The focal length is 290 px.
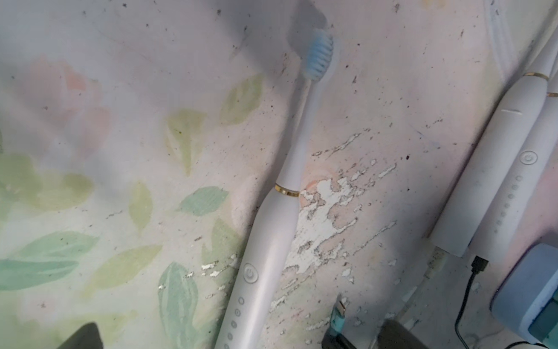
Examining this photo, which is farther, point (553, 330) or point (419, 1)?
point (553, 330)

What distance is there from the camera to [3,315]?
4.68 inches

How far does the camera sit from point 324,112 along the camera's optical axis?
0.17m

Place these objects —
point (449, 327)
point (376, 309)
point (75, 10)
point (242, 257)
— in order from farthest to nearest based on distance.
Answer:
point (449, 327) > point (376, 309) > point (242, 257) > point (75, 10)

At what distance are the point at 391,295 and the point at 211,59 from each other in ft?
0.78

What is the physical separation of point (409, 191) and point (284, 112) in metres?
0.13

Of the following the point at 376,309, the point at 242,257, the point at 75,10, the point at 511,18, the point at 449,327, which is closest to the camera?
the point at 75,10

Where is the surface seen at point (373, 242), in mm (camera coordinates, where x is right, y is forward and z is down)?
(69, 232, 48)

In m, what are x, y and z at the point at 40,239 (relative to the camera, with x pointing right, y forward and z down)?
(-0.108, 0.117, 0.028)

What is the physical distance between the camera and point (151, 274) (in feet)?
0.49

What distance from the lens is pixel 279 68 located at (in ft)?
0.48

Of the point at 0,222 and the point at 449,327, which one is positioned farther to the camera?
the point at 449,327

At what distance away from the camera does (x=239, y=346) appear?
0.17 meters

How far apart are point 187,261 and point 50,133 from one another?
0.09m

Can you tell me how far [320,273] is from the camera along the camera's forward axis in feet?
0.70

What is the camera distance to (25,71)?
0.315ft

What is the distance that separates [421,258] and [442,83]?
14.0 centimetres

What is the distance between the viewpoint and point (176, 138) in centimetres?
13.3

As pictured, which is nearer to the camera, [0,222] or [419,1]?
[0,222]

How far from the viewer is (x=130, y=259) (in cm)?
14.1

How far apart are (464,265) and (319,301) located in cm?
17.5

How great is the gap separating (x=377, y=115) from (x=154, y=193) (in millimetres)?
142

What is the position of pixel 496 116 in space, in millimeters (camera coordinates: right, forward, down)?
(159, 237, -41)
